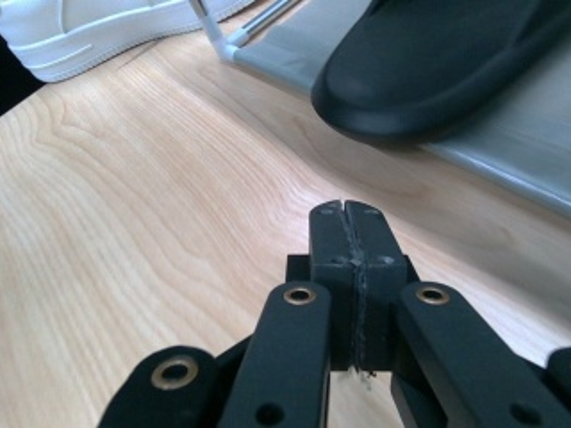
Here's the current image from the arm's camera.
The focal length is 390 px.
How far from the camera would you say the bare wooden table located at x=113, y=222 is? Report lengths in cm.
24.0
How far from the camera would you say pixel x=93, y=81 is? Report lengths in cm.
36.3
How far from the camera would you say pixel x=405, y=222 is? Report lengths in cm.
17.0
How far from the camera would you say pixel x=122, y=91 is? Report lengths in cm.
33.2
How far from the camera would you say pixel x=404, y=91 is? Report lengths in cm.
16.5
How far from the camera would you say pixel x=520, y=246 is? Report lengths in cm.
14.6
